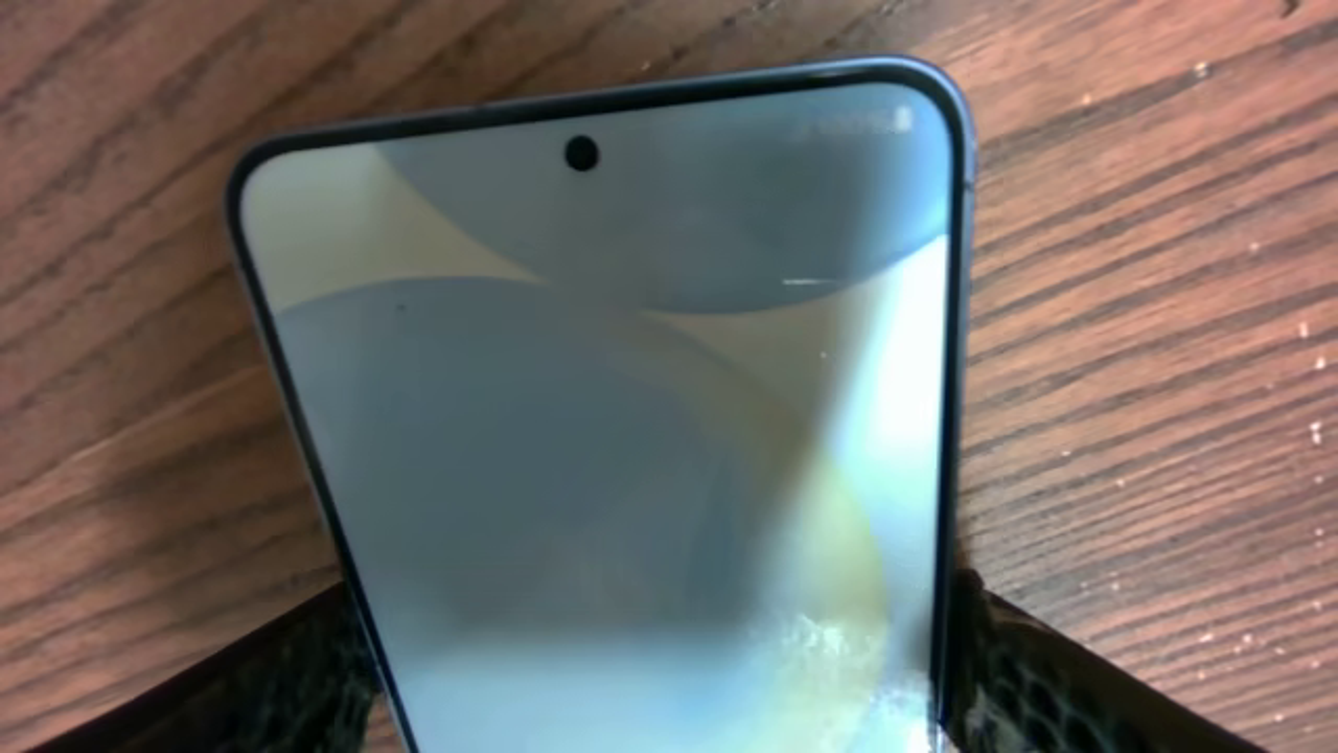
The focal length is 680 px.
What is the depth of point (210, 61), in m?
0.07
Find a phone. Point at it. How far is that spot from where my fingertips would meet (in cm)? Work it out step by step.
Where the fingertips would meet: pixel (664, 618), depth ≈ 9.5 cm
Phone: pixel (611, 291), depth ≈ 7.4 cm
Ahead = object depth - fingertip depth = 7.4 - 9.5 = -2.1 cm
Right of the fingertips ≈ -0.6 cm
Down from the fingertips ≈ -4.3 cm
Distance = √(ahead² + right² + down²) = √((-2.1)² + (-0.6)² + (-4.3)²) = 4.8 cm
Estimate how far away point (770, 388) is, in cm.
7.8
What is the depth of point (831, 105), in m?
0.07
